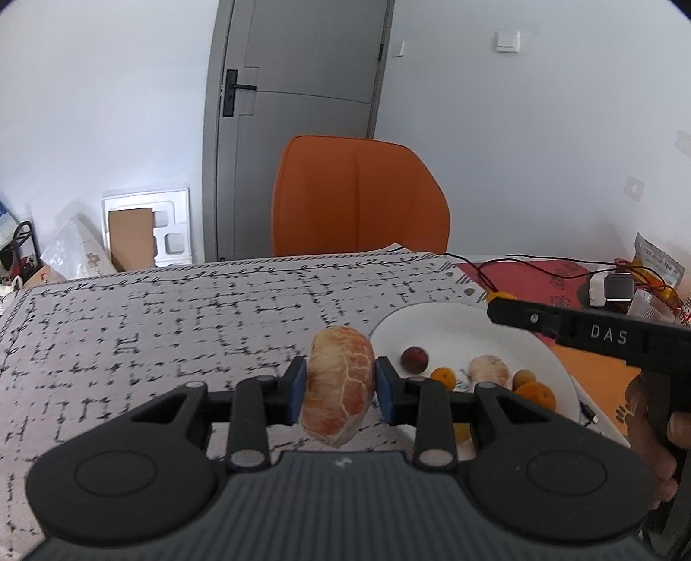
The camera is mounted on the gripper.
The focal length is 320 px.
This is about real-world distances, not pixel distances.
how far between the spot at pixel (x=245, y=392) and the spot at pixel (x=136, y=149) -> 159.3 centimeters.
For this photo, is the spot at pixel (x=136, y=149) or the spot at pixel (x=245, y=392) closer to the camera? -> The spot at pixel (x=245, y=392).
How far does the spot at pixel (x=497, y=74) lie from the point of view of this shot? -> 81.4 centimeters.
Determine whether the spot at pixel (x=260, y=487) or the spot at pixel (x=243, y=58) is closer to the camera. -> The spot at pixel (x=260, y=487).
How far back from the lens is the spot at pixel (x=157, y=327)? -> 28.6 centimeters.
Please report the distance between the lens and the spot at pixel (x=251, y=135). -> 137.7 centimeters.
